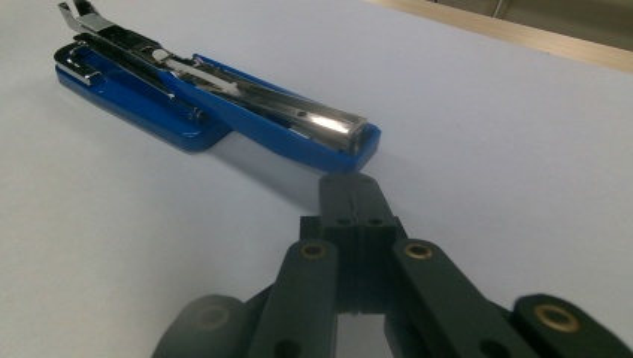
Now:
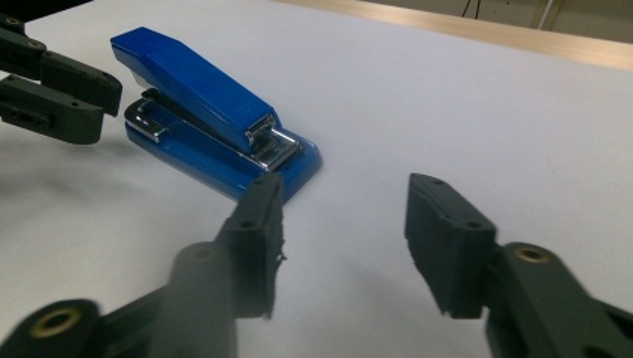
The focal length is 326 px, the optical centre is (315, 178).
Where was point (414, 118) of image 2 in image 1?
[345, 77]
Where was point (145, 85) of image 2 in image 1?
[78, 29]
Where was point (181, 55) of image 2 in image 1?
out of view
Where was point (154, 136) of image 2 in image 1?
[85, 78]
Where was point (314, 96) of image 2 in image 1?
[254, 53]
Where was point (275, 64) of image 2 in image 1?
[220, 23]
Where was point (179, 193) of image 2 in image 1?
[111, 134]
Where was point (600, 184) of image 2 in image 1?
[493, 137]
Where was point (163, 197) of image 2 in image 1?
[94, 138]
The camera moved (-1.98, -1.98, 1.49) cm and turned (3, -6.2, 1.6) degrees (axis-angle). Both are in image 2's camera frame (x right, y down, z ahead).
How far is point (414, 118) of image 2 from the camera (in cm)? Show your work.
In image 1: (345, 77)
Lens distortion: small
With the camera's turn undone = (345, 77) rotated by (-3, 6.2, -1.6) degrees = (378, 93)
Parallax in x = 378 - 414 = -36 px
Pixels from centre = 378 - 315 = 63 px
Depth = (focal length · move right - pixels from centre · move ahead) / parallax = (326 · (-1.98) - 63 · 1.49) / (-36) = (-645.48 - 93.87) / (-36) = -739.35 / (-36) = 20.5 cm
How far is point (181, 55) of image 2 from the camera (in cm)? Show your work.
In image 1: out of view, so can't triangulate
Depth ≈ 17.1 cm
